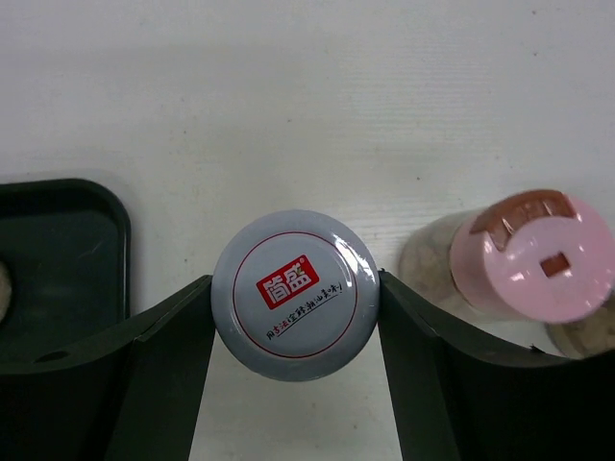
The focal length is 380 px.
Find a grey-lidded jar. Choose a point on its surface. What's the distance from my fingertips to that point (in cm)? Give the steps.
Where the fingertips would meet: pixel (296, 283), depth ≈ 14.9 cm
Grey-lidded jar: pixel (295, 283), depth ≈ 13.3 cm
Ahead = object depth − fingertip depth = 13.3 − 14.9 = -1.6 cm
Right of the fingertips ≈ 0.0 cm
Down from the fingertips ≈ -0.2 cm
Distance = √(ahead² + right² + down²) = √((-1.6)² + 0.0² + (-0.2)²) = 1.6 cm
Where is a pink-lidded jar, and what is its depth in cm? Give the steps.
Location: (530, 256)
Edges: (507, 199), (507, 319)
Size in the image = 319 − 199 = 120 px
Actual size ≈ 4.3 cm
Distance = focal length × actual size / size in the image = 380 × 4.3 / 120 = 13.6 cm
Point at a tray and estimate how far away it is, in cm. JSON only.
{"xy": [64, 228], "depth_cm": 24.7}
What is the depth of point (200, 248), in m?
0.242
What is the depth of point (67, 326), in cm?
23.6
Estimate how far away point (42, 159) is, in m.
0.256
